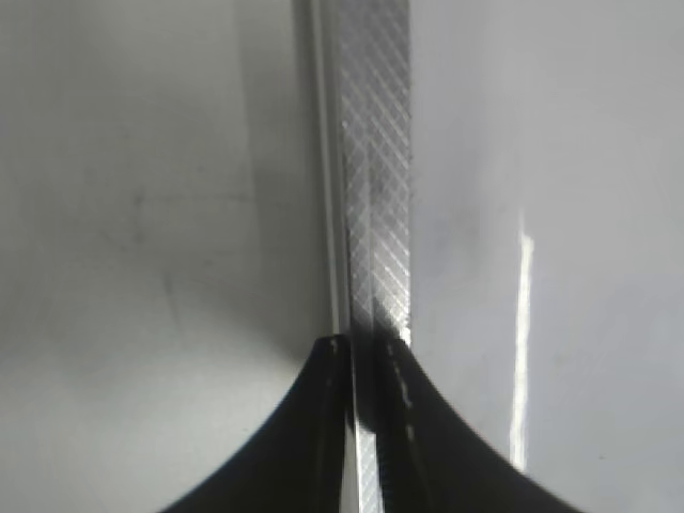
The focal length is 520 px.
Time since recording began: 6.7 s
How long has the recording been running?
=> The recording has been running for 6.7 s.
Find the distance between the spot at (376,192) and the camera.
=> 104 mm or so.
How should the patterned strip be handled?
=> Gently, without bending it.
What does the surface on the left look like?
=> It is a plain, greyish surface with a few faint dark marks.
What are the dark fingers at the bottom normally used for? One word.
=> Gripping
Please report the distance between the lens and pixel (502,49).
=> The depth is 105 mm.
